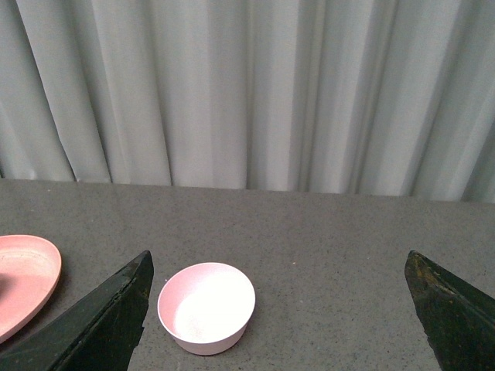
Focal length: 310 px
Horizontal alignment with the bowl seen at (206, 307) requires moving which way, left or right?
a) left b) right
a
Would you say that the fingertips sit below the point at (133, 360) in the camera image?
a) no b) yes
a
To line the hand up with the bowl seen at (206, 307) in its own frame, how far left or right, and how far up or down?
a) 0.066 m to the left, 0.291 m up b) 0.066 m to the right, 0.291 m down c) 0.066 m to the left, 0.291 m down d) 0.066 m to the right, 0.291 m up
c
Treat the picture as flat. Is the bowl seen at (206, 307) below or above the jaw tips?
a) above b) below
b
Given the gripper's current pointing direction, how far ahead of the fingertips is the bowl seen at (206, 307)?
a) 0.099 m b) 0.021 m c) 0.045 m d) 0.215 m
d
